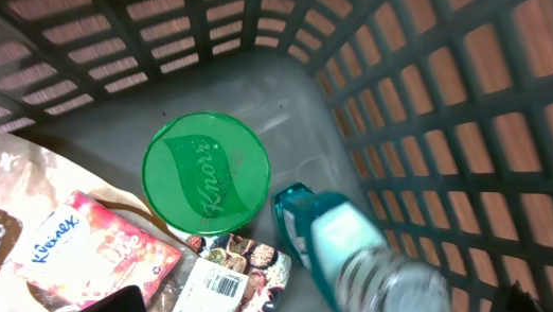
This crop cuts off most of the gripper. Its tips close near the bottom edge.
How much does the wrist need to advance for the fingertips to be even with the bottle at (384, 289)? Answer: about 1.4 cm
Camera view: the bottle at (384, 289) left or right of the gripper? Answer: right
